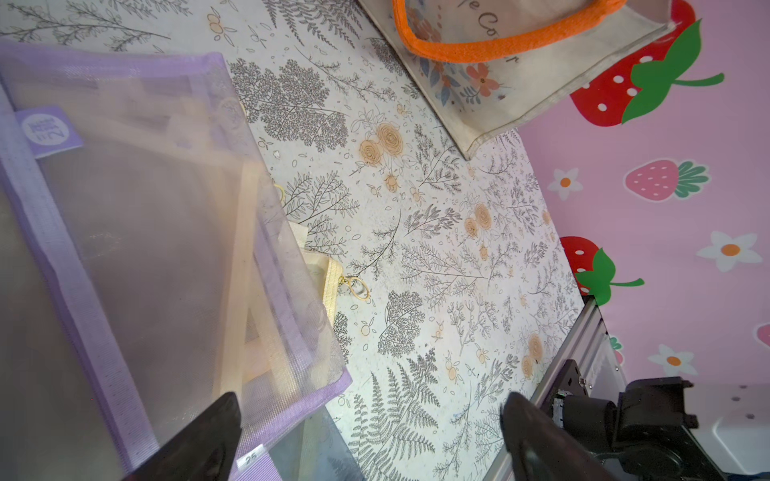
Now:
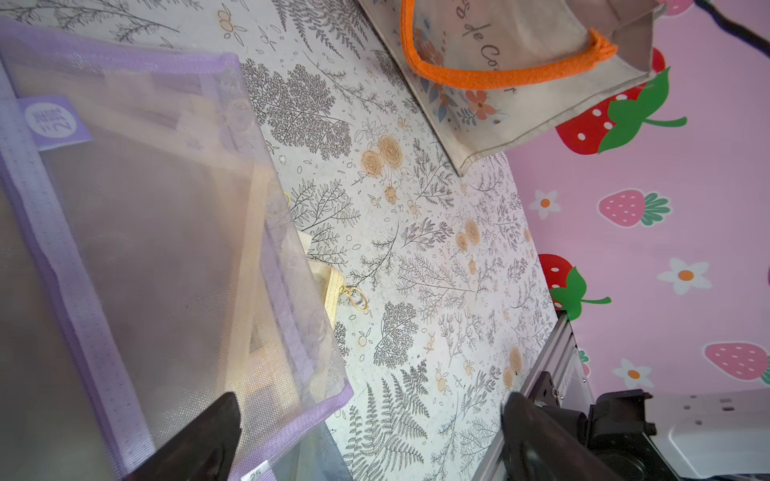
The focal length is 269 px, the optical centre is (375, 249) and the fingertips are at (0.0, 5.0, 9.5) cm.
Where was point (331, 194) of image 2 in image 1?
[328, 186]
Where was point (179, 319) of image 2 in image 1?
[175, 313]
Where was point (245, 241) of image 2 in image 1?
[236, 236]
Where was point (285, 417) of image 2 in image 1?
[283, 404]
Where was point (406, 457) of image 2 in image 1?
[416, 446]
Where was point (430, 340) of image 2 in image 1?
[438, 328]
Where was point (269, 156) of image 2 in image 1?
[260, 152]
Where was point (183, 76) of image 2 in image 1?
[172, 80]
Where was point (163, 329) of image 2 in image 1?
[160, 323]
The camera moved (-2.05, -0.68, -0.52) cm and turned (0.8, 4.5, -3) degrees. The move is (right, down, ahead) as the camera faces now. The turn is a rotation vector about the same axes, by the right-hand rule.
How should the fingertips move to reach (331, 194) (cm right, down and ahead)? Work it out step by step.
Match in image 1: (328, 186)
Lens distortion: small
With the camera's turn undone = (328, 186) rotated by (-0.8, -4.5, 3) degrees = (309, 186)
Disparity in x = 309 - 331 = -22 px
Pixels from centre = 309 - 375 = -66 px
Depth = (focal length · move right - pixels from centre · move ahead) / disparity = (269 · (-2.05) - (-66) · (-0.52)) / (-22) = (-551.45 - 34.32) / (-22) = -585.77 / (-22) = 26.6 cm
Right of the camera ≈ -4.4 cm
Down from the camera ≈ -5.1 cm
Offset = (right, down, depth) - fingertips = (-4.4, -5.1, 26.6) - (0.0, 5.0, 9.5) = (-4.4, -10.1, 17.1) cm
Would closing now pinch that exact spot? no
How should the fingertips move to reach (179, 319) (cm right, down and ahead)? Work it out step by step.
Match in image 1: (175, 313)
Lens distortion: small
With the camera's turn undone = (175, 313) rotated by (-0.8, -4.5, 3) degrees = (136, 309)
Disparity in x = 136 - 179 = -43 px
Pixels from centre = 136 - 375 = -239 px
Depth = (focal length · move right - pixels from centre · move ahead) / disparity = (269 · (-2.05) - (-239) · (-0.52)) / (-43) = (-551.45 - 124.28) / (-43) = -675.73 / (-43) = 15.7 cm
Right of the camera ≈ -11.4 cm
Down from the camera ≈ 3.8 cm
Offset = (right, down, depth) - fingertips = (-11.4, 3.8, 15.7) - (0.0, 5.0, 9.5) = (-11.4, -1.2, 6.2) cm
Would closing now pinch that exact spot? no
